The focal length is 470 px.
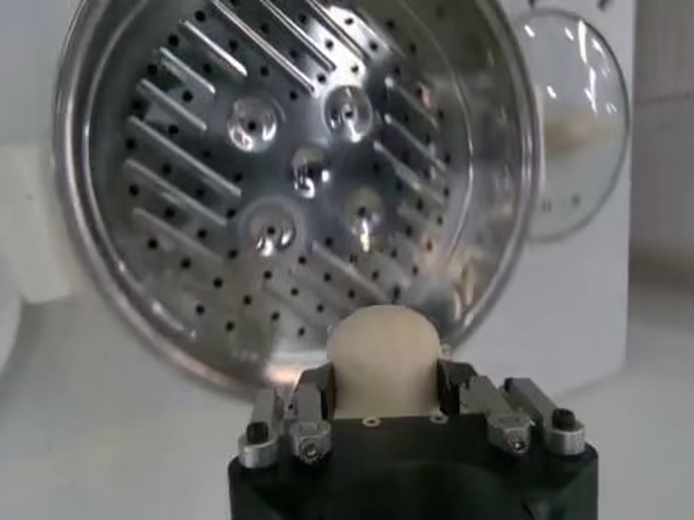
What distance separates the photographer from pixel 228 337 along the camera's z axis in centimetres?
34.0

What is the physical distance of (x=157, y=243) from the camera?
312 mm

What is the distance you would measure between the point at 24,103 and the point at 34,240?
0.213 meters

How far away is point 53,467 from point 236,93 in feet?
1.312

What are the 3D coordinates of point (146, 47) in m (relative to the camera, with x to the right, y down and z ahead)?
(-0.120, -0.128, 0.285)

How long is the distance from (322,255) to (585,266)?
474mm

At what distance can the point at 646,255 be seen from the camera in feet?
3.450

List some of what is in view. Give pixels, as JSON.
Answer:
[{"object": "held baozi", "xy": [385, 353]}]

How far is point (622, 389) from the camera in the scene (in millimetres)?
664

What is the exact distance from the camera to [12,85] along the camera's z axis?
1.259ft

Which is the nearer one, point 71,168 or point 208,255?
point 71,168

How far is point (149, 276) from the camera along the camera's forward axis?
1.024 ft

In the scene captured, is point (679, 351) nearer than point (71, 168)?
No

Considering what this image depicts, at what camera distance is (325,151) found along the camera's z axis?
1.116 ft

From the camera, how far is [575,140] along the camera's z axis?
0.575 meters

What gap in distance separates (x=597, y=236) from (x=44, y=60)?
677mm

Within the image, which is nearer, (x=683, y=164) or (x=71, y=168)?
(x=71, y=168)

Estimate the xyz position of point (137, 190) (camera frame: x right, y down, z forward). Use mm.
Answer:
(-133, -45, 302)
